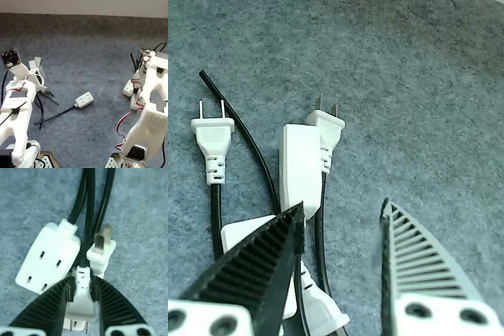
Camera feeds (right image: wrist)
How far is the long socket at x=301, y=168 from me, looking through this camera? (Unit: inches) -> 6.6 in
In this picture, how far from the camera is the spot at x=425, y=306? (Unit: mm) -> 75 mm
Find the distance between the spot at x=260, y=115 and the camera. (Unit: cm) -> 20.6 cm
